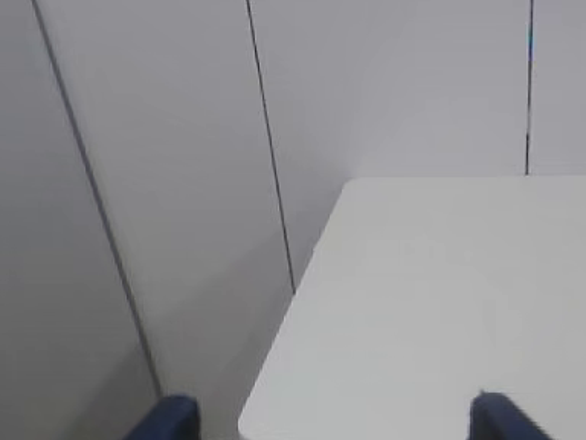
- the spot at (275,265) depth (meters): 1.335
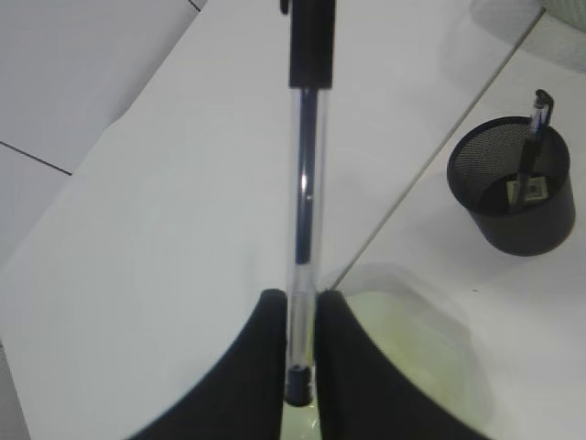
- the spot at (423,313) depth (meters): 0.428
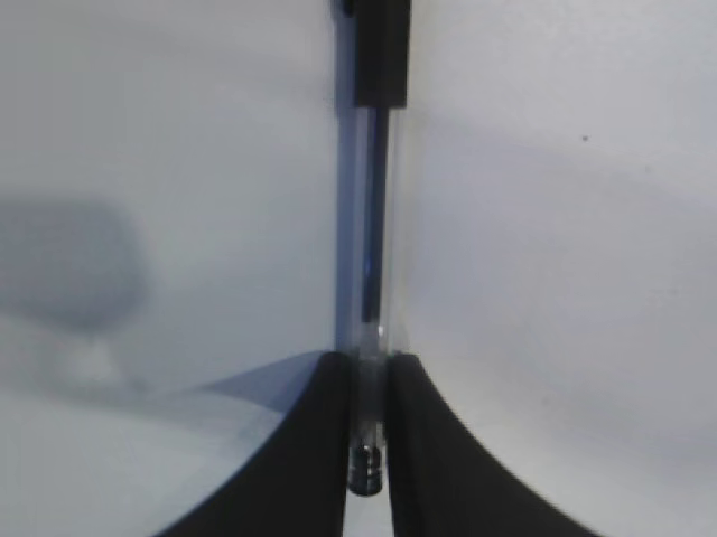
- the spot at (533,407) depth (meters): 0.124
